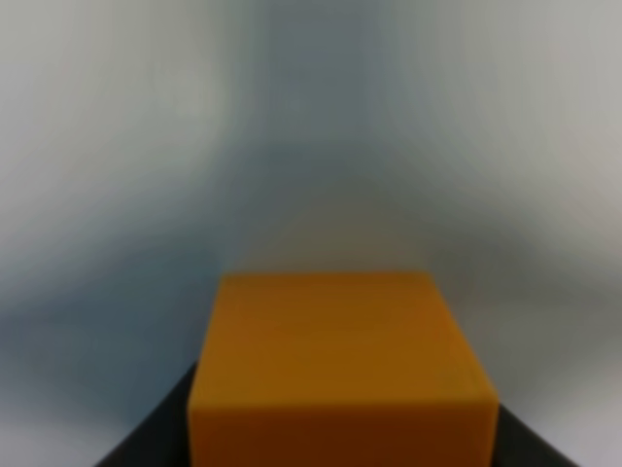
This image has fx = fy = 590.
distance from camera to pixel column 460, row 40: 4 in.
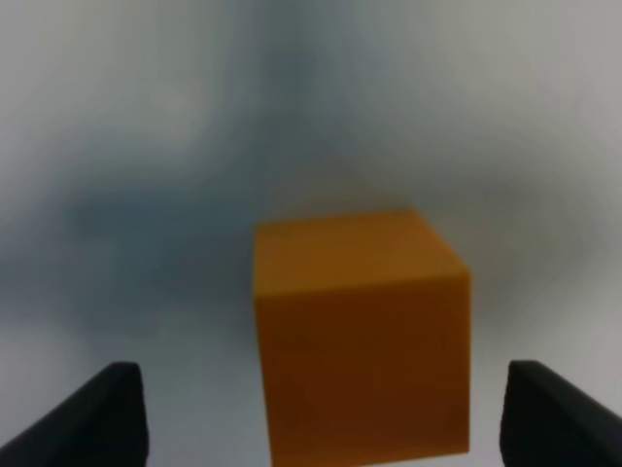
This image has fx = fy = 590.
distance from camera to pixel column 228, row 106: 5 in.
